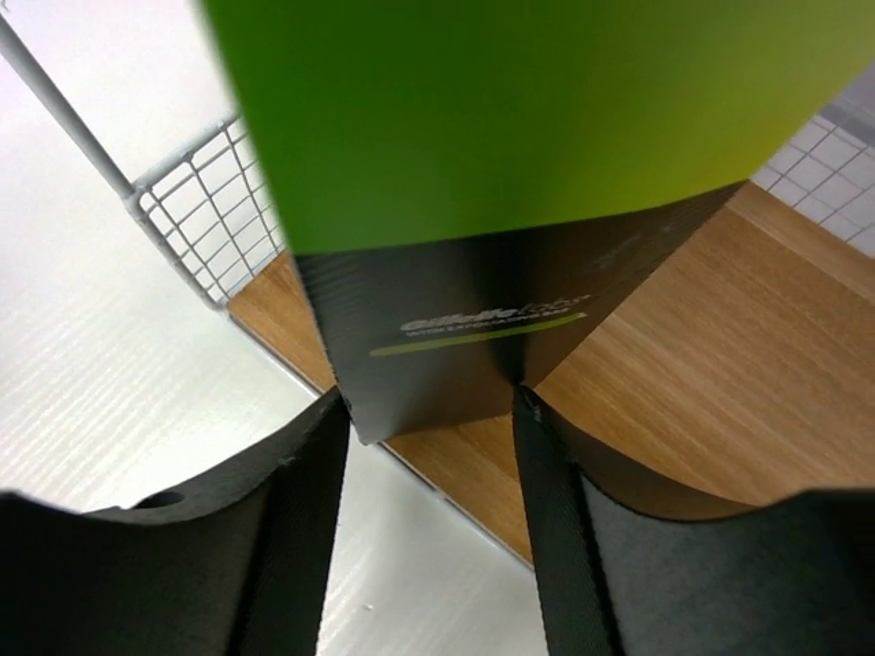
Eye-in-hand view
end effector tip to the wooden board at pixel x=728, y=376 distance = 12.5 cm.
